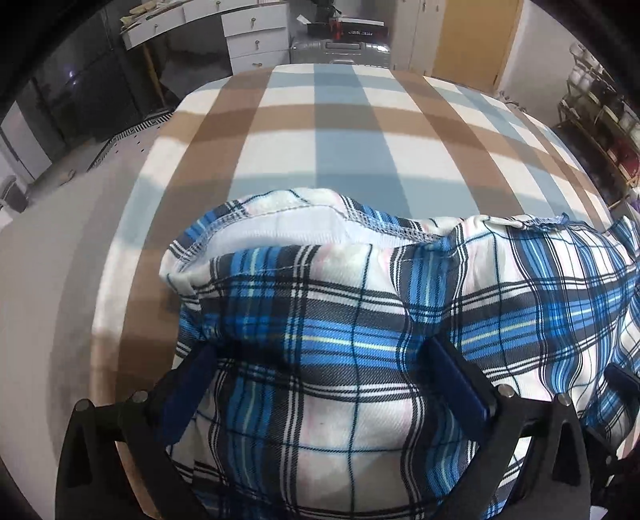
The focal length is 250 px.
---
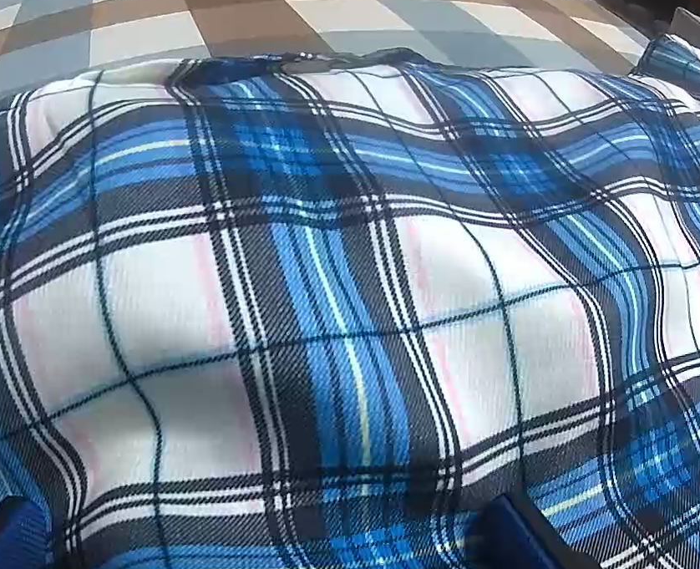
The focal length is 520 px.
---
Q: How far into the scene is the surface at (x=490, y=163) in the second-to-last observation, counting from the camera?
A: ~8.2 inches
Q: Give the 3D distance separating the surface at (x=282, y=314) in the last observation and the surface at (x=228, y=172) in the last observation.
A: ~1.4 inches
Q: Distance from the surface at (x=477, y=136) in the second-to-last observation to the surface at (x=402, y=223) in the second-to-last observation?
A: ~9.3 inches
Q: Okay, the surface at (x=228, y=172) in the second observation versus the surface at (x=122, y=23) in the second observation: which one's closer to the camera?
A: the surface at (x=228, y=172) in the second observation
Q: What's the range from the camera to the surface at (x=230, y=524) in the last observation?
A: ~3.5 inches
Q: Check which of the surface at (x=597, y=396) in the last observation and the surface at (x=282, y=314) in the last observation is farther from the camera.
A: the surface at (x=597, y=396) in the last observation
